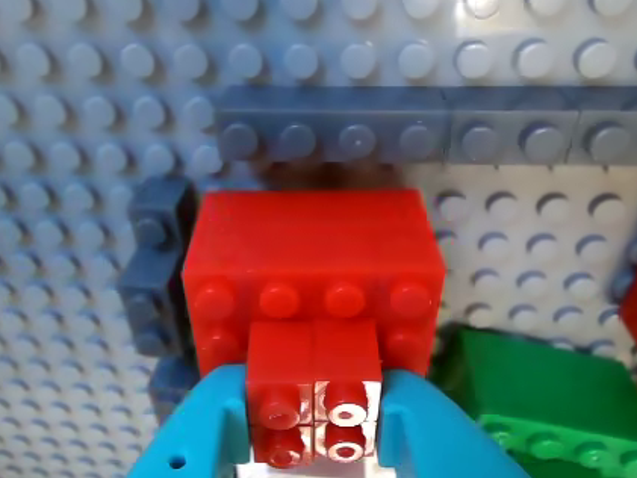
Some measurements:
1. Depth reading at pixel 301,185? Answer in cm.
Its depth is about 8.6 cm.
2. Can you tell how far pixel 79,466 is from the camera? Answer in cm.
Approximately 13.8 cm.
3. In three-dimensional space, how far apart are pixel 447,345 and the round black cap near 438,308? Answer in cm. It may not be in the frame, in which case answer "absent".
absent
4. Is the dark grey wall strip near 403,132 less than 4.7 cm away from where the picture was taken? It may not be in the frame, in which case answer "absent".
No.
